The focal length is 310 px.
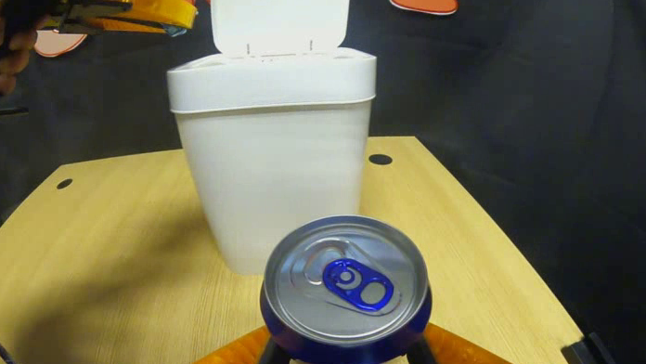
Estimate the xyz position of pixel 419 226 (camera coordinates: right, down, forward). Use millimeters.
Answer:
(130, 66, 380)

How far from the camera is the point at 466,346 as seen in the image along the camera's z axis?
95mm

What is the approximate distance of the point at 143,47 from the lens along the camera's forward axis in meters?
0.464

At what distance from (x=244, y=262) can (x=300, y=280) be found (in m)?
0.219

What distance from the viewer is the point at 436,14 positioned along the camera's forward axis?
1.650 feet

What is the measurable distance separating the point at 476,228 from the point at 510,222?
520 millimetres

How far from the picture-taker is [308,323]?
7.7 centimetres

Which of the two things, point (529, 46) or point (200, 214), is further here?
point (529, 46)

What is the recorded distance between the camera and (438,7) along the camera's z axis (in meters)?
0.491

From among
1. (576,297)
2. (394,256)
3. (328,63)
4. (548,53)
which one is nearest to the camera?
(394,256)

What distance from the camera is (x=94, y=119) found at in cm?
51.9

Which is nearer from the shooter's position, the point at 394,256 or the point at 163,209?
the point at 394,256

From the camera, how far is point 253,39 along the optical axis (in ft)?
1.201

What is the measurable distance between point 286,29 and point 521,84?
0.530 metres

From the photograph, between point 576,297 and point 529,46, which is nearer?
point 529,46

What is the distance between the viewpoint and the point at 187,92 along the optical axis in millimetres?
187

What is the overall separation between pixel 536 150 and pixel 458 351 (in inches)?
29.57

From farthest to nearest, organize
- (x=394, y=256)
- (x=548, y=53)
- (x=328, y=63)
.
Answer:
(x=548, y=53) > (x=328, y=63) > (x=394, y=256)

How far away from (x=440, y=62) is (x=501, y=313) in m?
0.584

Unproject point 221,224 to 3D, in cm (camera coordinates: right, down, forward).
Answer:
(-9.3, 4.2, 25.8)

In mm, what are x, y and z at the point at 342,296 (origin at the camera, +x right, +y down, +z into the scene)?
(6, 38, 82)

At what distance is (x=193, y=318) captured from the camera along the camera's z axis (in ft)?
0.783
